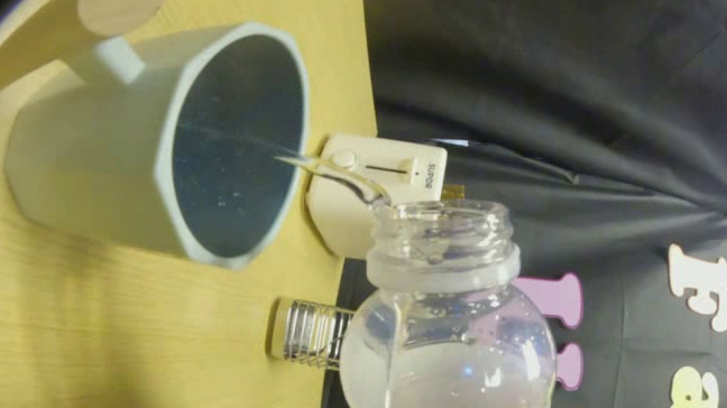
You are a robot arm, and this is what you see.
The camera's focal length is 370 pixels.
> which one closer to camera, point (303, 235) or point (515, 73)? Tell me briefly.
Point (303, 235), I think.
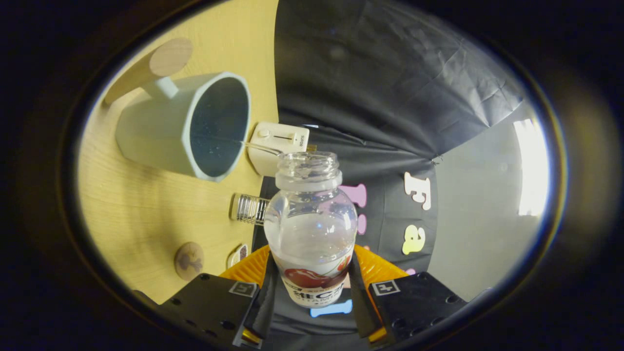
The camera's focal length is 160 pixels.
> which one closer to camera, point (236, 221) or point (370, 202)? Tell me briefly.
Point (236, 221), I think.
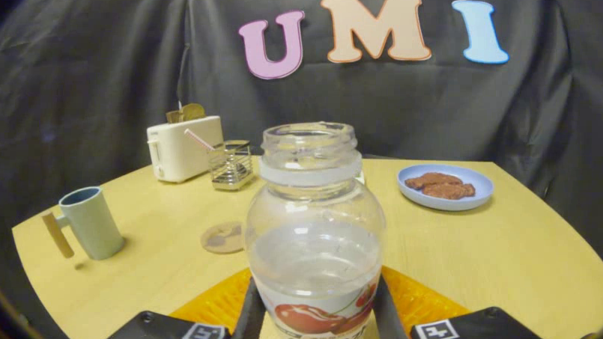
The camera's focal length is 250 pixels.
> which one closer to camera, point (275, 97) or point (171, 235)? Tell me briefly.
Point (171, 235), I think.
